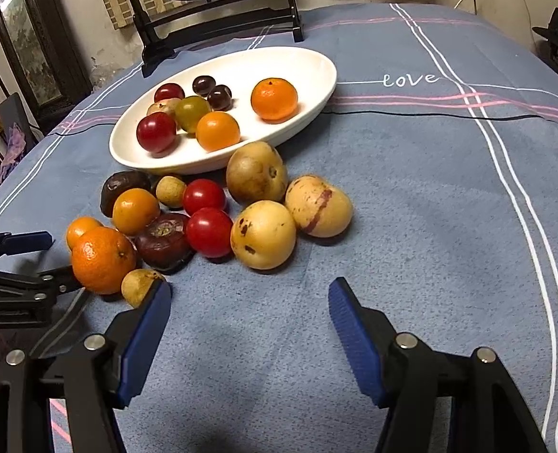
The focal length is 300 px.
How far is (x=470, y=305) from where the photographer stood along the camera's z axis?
12.7 cm

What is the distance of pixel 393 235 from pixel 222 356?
0.117 meters

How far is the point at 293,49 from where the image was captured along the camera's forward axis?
1.057 ft

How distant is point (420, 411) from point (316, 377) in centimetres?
7.9

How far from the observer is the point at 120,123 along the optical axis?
297mm

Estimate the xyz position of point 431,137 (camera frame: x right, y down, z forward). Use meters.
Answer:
(0.128, -0.071, 0.213)

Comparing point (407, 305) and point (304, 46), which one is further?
point (304, 46)

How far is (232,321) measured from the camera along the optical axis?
153mm

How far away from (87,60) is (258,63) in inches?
62.96

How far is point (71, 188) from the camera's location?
28.8cm

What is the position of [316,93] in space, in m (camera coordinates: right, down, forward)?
(0.039, -0.132, 0.271)

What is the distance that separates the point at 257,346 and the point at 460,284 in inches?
4.46

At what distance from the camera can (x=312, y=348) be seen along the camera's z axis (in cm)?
13.5

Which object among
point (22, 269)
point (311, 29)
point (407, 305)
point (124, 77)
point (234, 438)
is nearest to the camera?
point (234, 438)

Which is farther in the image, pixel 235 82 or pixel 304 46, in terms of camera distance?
pixel 304 46

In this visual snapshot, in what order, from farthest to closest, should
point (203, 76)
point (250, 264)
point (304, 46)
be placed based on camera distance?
point (304, 46) → point (203, 76) → point (250, 264)

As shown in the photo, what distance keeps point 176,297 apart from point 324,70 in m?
0.258

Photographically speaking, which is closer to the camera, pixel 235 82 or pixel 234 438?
pixel 234 438

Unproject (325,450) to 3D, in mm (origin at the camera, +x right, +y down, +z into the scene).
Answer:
(23, 97, 99)

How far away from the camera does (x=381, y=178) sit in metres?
0.198

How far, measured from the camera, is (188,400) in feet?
0.409

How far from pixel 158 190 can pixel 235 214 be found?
0.219ft

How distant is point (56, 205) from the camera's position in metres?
0.273
